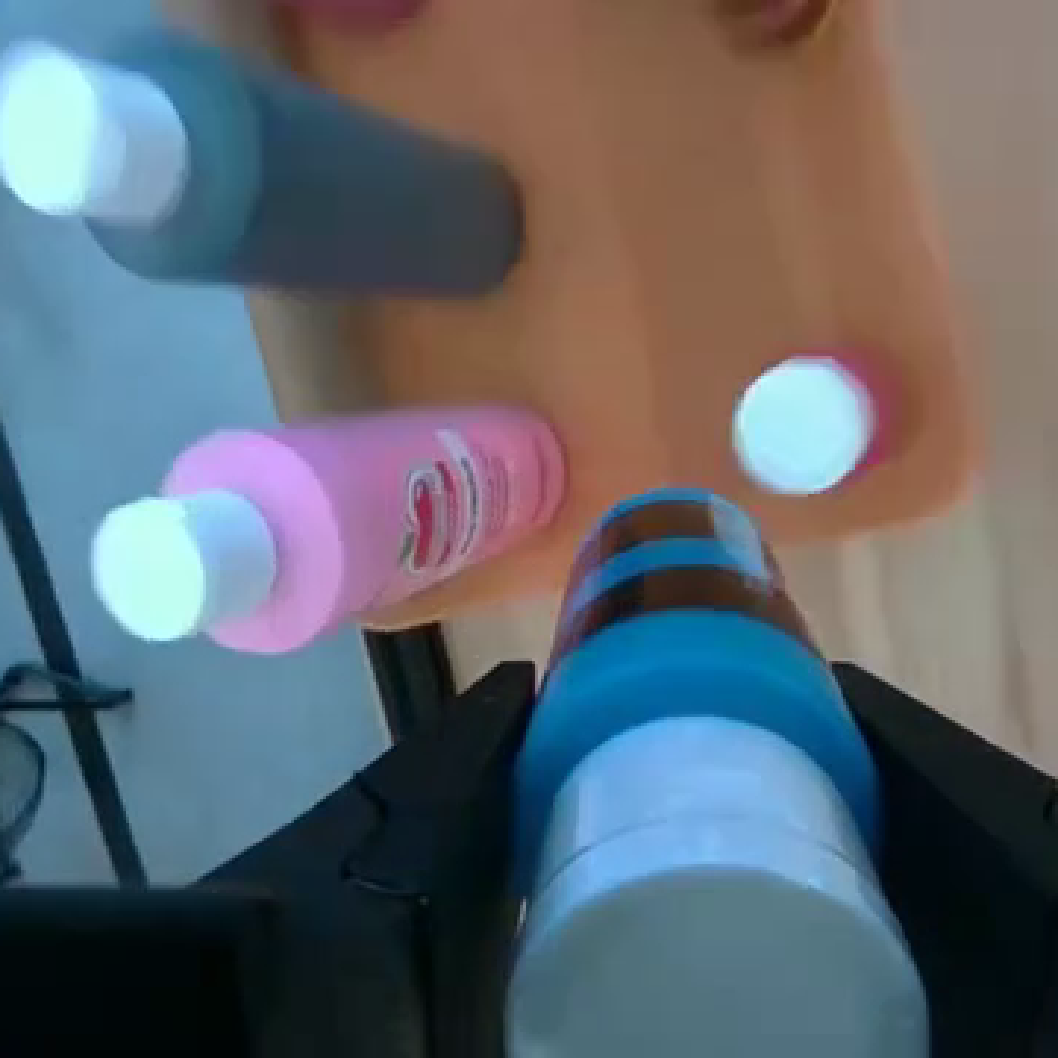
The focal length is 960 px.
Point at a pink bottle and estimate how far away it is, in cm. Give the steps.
Position in the image: (310, 518)
Edges: (317, 425), (339, 620)
Span in pixels = √((339 - 317)² + (620 - 425)²) = 196 px
True span ≈ 4.3 cm
Depth = focal length · true span / span in pixels = 960 · 4.3 / 196 = 21.1 cm
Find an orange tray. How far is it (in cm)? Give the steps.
Position in the image: (733, 251)
Edges: (356, 318), (930, 226)
Span in pixels = √((930 - 356)² + (318 - 226)²) = 581 px
True span ≈ 19.0 cm
Depth = focal length · true span / span in pixels = 960 · 19.0 / 581 = 31.4 cm
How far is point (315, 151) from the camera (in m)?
0.207
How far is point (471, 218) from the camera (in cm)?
27.7
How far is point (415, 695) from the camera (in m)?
0.344
